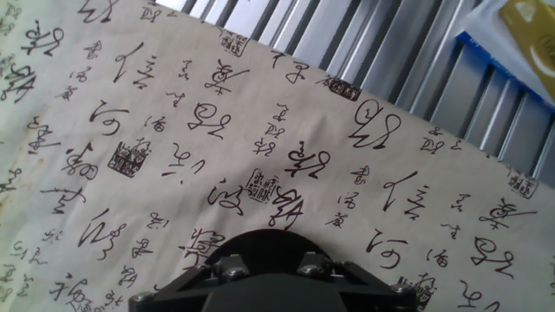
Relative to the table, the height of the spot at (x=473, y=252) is 1.5 centimetres.
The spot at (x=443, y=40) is 0.0 centimetres above the table.
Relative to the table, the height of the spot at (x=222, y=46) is 2.2 centimetres.
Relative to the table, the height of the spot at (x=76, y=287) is 0.0 centimetres.
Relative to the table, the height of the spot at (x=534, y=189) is 2.6 centimetres.
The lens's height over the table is 39.5 centimetres.
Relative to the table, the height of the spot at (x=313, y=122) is 2.0 centimetres.
